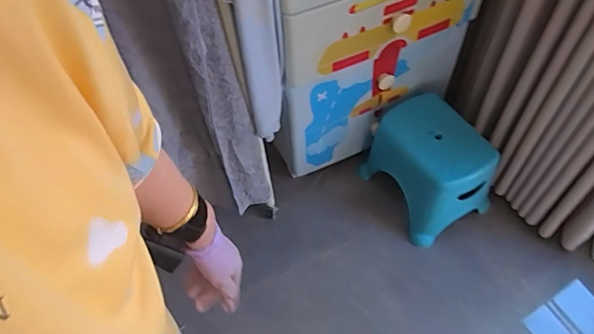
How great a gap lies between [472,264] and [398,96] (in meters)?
0.584

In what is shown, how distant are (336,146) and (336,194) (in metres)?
0.183

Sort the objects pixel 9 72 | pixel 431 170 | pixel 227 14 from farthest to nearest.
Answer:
pixel 431 170 > pixel 227 14 > pixel 9 72

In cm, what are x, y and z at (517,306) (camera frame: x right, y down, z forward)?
(64.4, 41.0, 132.0)

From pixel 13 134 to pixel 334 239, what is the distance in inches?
55.49

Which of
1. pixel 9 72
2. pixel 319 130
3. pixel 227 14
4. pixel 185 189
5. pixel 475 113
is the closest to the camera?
pixel 9 72

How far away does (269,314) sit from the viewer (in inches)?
53.03

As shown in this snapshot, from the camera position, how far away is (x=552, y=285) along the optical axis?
135.4cm

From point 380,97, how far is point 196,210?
992mm

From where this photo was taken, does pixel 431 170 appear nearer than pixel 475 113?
Yes

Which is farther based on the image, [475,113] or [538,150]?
[475,113]

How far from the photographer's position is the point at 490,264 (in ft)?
4.616

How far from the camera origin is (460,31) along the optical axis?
1.344 metres

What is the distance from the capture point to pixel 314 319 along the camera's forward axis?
1.314 m

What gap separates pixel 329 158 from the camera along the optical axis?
1574 millimetres

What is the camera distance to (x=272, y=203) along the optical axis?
146.6cm

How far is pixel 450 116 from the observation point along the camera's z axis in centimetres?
139.5

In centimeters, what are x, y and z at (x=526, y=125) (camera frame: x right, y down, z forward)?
(71.8, -13.0, 141.2)

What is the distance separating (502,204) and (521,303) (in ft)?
1.065

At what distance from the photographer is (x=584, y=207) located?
51.99 inches

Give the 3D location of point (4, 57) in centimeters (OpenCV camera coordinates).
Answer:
(-10.9, -4.1, 16.8)

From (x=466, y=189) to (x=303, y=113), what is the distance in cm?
50.7

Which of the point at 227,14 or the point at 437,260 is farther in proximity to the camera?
the point at 437,260
